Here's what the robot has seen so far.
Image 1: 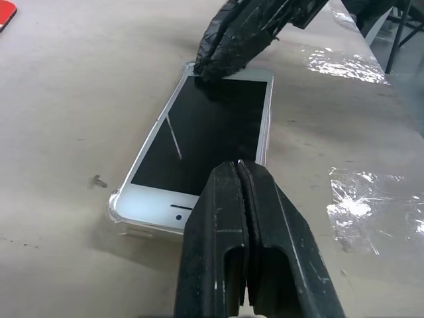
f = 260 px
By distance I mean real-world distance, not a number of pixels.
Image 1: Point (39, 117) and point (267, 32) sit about 13.0 centimetres from each other.
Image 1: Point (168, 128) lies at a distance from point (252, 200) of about 7.8 centimetres.
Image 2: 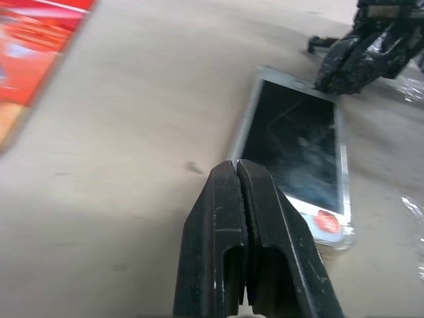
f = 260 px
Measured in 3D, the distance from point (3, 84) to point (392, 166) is 22.2 centimetres.
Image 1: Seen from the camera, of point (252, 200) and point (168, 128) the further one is point (168, 128).
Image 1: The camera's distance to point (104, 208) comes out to 10.6 centimetres.
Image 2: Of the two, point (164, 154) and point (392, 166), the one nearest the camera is point (164, 154).
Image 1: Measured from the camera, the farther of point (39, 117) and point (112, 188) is point (39, 117).
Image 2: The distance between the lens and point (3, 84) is 13.3 centimetres.
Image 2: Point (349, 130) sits 16.9 centimetres from the camera.
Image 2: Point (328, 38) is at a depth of 21.7 centimetres.
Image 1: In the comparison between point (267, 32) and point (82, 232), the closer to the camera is point (82, 232).
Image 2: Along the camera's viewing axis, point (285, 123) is 15.4 centimetres out.
